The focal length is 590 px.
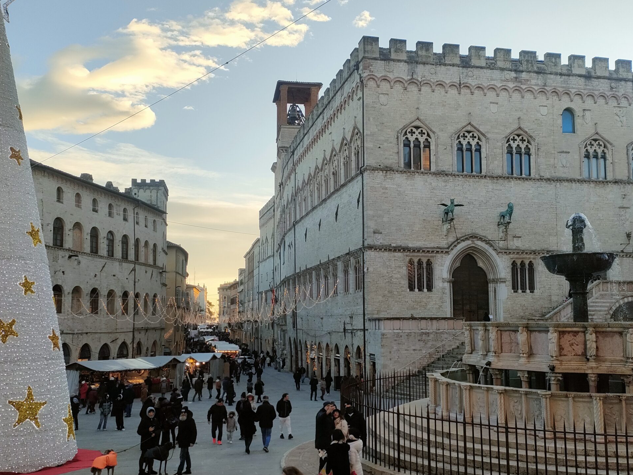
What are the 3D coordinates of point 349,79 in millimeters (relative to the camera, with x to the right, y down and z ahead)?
(1875, -8827, 33264)

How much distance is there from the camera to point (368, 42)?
31058 mm

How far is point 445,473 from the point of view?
10288mm

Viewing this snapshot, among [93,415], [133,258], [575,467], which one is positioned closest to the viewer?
[575,467]

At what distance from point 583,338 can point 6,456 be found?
11.9 metres

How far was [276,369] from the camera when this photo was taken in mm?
49515

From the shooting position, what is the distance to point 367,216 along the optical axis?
99.2 ft

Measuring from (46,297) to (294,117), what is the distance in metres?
49.0

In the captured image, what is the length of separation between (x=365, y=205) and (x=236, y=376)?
1544 centimetres

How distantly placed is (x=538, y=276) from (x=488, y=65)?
1186cm

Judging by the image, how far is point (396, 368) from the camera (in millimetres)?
27547

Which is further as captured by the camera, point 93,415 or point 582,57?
point 582,57

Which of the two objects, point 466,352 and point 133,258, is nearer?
point 466,352

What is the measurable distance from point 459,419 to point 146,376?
851 inches

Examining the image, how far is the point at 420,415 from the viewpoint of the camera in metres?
12.8

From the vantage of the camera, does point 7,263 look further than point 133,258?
No

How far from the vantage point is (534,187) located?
3233 cm

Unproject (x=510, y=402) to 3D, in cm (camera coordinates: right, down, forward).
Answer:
(378, 320, 1124)

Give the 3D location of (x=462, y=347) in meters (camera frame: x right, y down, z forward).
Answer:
(6.89, 5.19, 27.43)

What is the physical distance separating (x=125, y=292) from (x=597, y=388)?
3540cm

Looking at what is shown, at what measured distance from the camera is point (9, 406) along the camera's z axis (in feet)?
39.1

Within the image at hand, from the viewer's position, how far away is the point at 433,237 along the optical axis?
30.8 meters

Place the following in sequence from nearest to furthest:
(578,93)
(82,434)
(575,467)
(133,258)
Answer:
(575,467) → (82,434) → (578,93) → (133,258)
